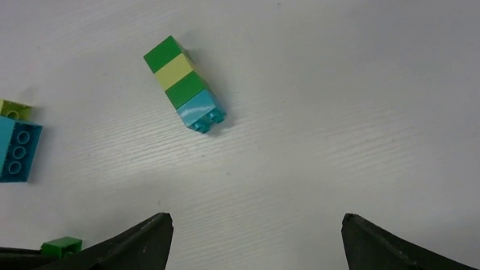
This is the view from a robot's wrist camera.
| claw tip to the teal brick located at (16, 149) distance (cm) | 29.3 |
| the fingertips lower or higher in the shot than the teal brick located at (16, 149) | lower |
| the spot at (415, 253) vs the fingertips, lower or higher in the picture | lower |
